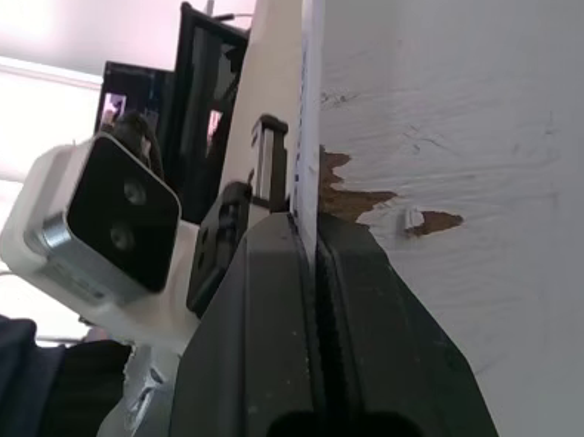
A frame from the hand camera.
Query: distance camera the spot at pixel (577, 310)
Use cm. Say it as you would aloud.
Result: thirteen centimetres
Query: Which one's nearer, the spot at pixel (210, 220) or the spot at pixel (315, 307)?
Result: the spot at pixel (315, 307)
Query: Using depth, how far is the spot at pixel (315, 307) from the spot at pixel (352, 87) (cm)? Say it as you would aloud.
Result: six centimetres
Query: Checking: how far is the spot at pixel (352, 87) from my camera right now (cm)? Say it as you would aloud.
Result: twelve centimetres
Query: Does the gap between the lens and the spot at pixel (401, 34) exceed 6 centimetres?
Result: yes
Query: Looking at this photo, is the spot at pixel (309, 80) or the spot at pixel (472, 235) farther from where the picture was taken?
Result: the spot at pixel (472, 235)
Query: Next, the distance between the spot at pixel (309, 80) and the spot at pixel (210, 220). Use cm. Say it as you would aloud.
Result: eleven centimetres
